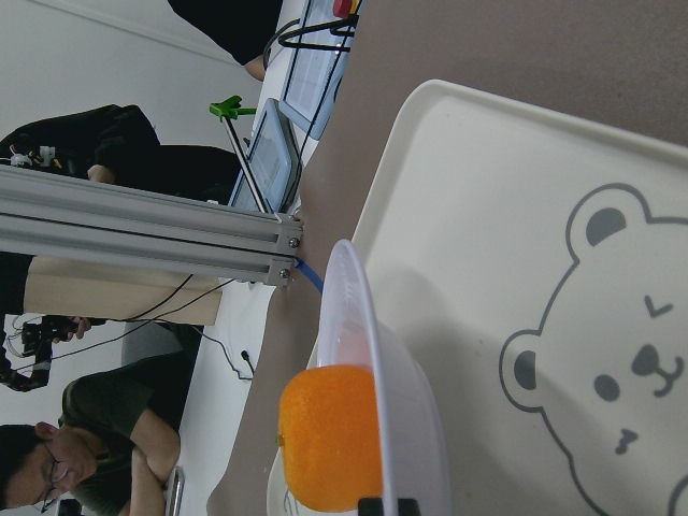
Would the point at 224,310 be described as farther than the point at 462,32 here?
Yes

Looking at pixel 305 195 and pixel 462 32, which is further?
pixel 305 195

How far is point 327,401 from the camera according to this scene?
204 mm

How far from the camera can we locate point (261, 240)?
48.7 centimetres

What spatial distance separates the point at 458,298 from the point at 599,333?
0.085 meters

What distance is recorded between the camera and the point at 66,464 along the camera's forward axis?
1.260 m

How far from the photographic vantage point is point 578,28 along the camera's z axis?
22.6 centimetres

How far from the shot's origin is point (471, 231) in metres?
0.266

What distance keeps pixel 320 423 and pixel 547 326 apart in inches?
4.12

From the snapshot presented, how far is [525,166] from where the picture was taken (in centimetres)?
23.9

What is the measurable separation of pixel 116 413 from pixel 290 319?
3.627 feet

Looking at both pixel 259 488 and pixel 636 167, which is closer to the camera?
pixel 636 167

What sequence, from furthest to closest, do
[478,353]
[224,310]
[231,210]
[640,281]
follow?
[224,310]
[231,210]
[478,353]
[640,281]

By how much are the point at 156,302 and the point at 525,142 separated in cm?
105.3

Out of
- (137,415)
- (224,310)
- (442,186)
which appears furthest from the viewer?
(137,415)

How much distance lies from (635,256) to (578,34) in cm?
10.9

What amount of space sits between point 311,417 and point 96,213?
32.2 cm

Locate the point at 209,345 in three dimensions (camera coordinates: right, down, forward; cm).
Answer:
(-32.0, 21.2, 117.5)

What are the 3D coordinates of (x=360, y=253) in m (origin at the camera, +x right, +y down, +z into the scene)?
(0.012, -0.002, 0.363)

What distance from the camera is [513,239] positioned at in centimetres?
23.8

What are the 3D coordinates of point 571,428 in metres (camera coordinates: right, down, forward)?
(0.090, 0.068, 0.197)

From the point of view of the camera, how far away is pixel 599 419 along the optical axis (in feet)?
0.612

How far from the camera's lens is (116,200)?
42.8cm
